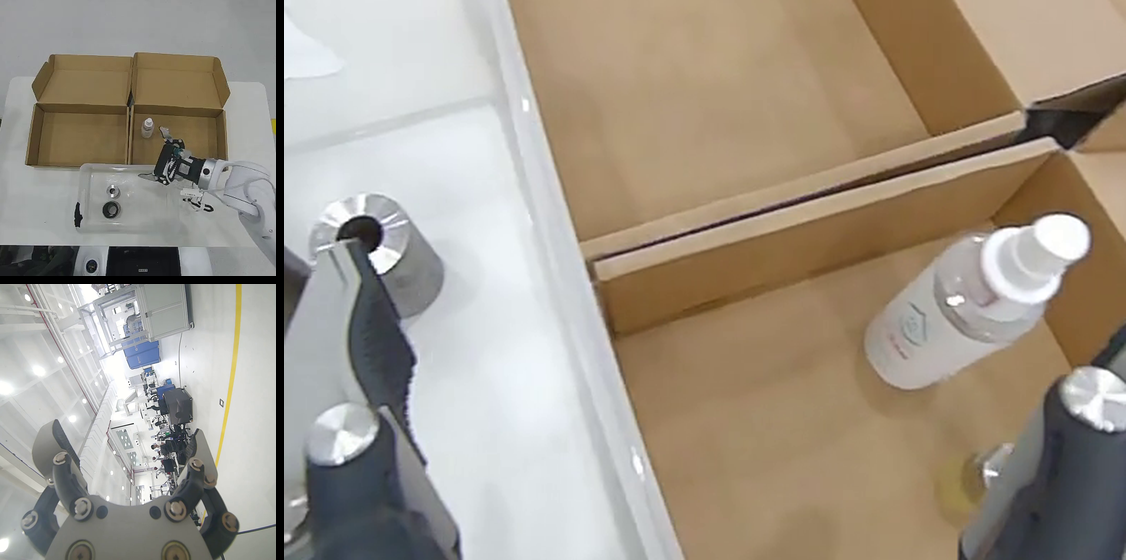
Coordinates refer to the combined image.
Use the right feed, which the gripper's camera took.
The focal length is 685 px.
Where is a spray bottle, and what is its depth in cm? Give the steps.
Position in the image: (961, 312)
Edges: (940, 256), (1018, 339)
Span in the image = √((1018 - 940)² + (339 - 256)²) = 114 px
Real span ≈ 3.9 cm
Depth = focal length × real span / span in the image = 685 × 3.9 / 114 = 23.4 cm
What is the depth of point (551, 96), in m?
0.36
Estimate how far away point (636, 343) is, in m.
0.31
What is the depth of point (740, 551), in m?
0.28
